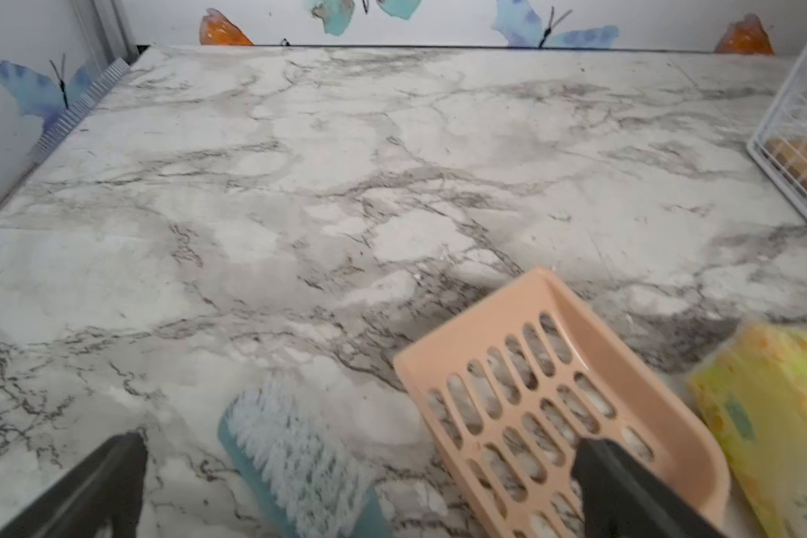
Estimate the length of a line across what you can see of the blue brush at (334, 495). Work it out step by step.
Actual size ≈ 4.0 cm
Edges: (277, 534), (373, 470)
Size in pixels = √((373 − 277)² + (534 − 470)²) = 115 px
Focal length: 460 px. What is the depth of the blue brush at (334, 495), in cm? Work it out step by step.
Depth = focal length × actual size / size in pixels = 460 × 4.0 / 115 = 16.0 cm
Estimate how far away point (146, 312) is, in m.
0.23
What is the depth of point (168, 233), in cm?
27.5
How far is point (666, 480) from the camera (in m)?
0.18
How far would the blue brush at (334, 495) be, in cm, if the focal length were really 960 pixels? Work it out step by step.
Depth = focal length × actual size / size in pixels = 960 × 4.0 / 115 = 33.4 cm
